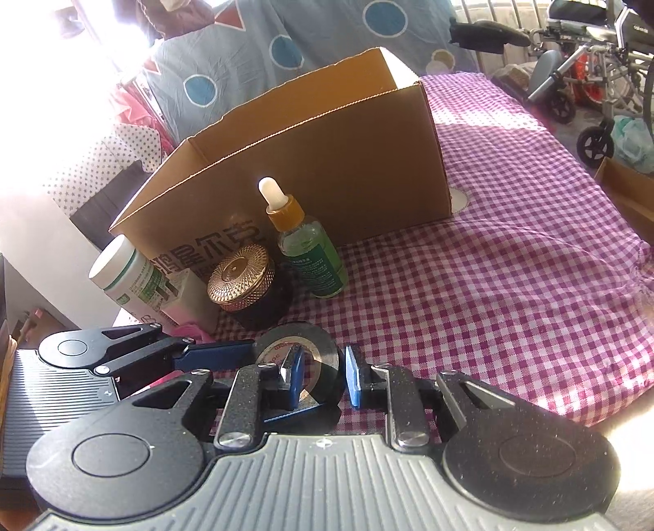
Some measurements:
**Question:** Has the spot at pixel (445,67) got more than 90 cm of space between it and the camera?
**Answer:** Yes.

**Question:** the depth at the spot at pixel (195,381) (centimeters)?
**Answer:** 8.2

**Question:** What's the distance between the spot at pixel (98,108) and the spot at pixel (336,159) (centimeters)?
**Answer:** 206.5

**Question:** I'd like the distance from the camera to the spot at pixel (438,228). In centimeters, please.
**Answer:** 20.6

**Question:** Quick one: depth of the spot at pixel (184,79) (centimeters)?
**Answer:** 127.0

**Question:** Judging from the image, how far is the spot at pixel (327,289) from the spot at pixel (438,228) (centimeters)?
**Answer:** 9.0

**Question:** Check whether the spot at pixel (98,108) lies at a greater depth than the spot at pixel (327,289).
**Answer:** Yes.

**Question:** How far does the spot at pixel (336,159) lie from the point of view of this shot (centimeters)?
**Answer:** 18.3

